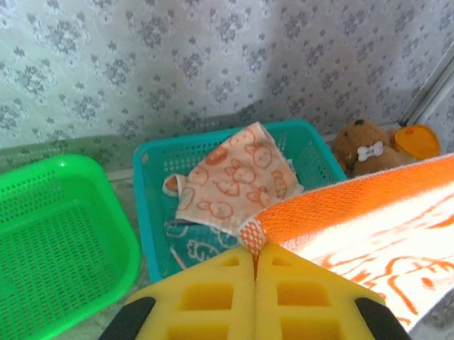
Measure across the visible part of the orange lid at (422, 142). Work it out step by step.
Real span ≈ 9.5 cm
Opposite edges: (395, 142), (438, 142)
Span in pixels = 438 - 395 = 43 px
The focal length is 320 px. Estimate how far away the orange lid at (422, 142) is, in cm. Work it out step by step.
Distance from the camera = focal length × real span / span in pixels = 320 × 9.5 / 43 = 70.7 cm
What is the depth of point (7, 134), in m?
0.508
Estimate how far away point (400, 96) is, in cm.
80.2
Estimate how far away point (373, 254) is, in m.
0.142
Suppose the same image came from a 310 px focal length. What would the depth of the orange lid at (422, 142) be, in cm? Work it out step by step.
Distance from the camera = focal length × real span / span in pixels = 310 × 9.5 / 43 = 68.5 cm
